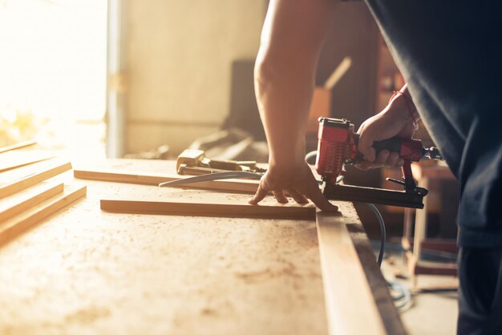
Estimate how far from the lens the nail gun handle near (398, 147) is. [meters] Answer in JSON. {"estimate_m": 1.527}
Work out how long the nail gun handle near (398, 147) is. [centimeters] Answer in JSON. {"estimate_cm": 14.4}
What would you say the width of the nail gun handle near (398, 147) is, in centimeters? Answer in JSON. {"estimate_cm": 3.8}
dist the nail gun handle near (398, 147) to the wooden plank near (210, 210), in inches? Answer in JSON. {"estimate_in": 16.3}
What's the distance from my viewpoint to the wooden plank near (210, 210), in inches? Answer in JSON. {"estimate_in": 55.9}
